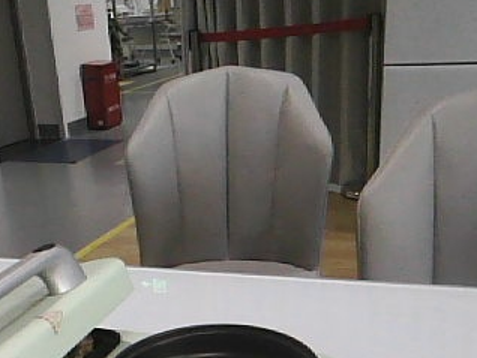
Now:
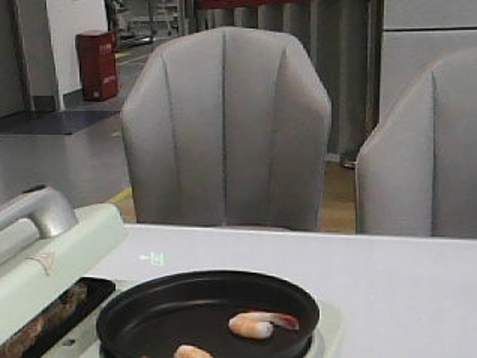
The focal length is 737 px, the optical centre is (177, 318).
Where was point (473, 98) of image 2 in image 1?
[472, 142]
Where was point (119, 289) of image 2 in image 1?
[124, 342]
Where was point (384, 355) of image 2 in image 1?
out of view
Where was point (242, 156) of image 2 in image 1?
[245, 192]
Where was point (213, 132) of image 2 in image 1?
[217, 169]
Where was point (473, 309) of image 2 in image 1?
out of view
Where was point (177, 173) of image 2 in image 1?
[181, 208]
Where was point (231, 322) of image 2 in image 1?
out of view
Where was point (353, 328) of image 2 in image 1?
out of view
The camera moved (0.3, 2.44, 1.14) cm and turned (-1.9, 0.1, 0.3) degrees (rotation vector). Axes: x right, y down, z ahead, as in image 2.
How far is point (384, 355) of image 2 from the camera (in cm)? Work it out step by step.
Match in image 1: out of view, so can't triangulate
Depth ≈ 62.8 cm
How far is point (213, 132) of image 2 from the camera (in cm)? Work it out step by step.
Match in image 1: (217, 169)
Lens distortion: small
Corrected for the turn = (217, 169) rotated by (1.9, -0.1, -0.3) degrees = (215, 143)
Parallax in y = 143 - 132 = 11 px
Pixels from centre = 143 - 318 = -175 px
Depth = (focal length · move down - pixels from centre · move ahead) / parallax = (737 · 2.44 - (-175) · 1.14) / 11 = (1798.28 - (-199.5)) / 11 = 1997.78 / 11 = 181.6 cm
